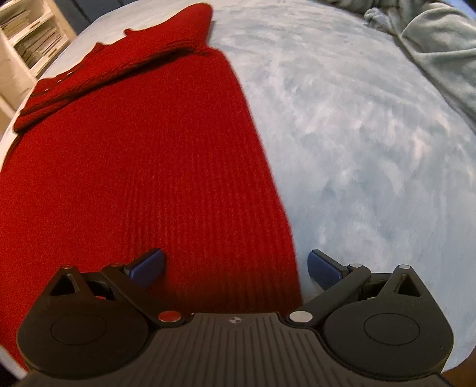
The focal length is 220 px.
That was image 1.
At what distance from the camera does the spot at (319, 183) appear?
The camera sees the spot at (319, 183) at a depth of 16.2 cm.
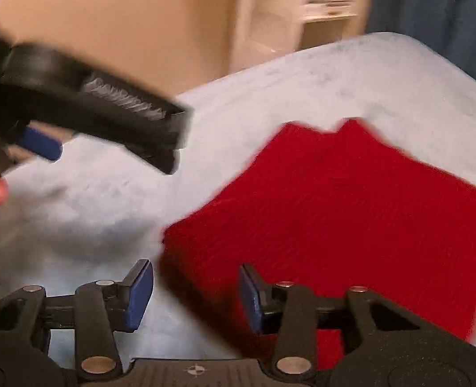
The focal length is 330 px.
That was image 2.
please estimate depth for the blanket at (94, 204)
From where the picture was taken, the blanket at (94, 204) is about 29.2 cm away.
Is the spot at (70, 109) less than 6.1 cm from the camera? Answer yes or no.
no
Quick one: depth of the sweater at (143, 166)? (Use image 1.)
Judging by eye, the sweater at (143, 166) is 18.7 cm from the camera.
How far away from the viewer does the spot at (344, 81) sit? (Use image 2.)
The camera is separated from the spot at (344, 81) by 61.7 cm.
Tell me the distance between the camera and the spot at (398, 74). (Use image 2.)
The spot at (398, 74) has a depth from the camera of 76.1 cm.
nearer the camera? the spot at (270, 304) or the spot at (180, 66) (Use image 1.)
Measured from the camera, the closer of the spot at (270, 304) and the spot at (180, 66) is the spot at (270, 304).
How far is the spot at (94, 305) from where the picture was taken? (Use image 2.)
The z-distance from the camera to the spot at (94, 305) is 7.8 cm.
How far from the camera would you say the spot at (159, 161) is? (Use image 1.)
From where the picture was taken, the spot at (159, 161) is about 18.7 cm away.
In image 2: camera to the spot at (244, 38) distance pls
Measured from the camera, the spot at (244, 38) is 109.6 cm away.
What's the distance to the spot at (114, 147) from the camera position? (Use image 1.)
The z-distance from the camera to the spot at (114, 147) is 20.5 cm.
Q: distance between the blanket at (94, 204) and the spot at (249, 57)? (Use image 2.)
A straight line from the blanket at (94, 204) to the spot at (249, 57) would be 100.6 cm long.
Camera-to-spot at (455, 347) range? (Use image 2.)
The spot at (455, 347) sits 5.8 cm from the camera.
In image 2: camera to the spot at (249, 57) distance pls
Relative to the camera, the spot at (249, 57) sits at a depth of 114.1 cm.
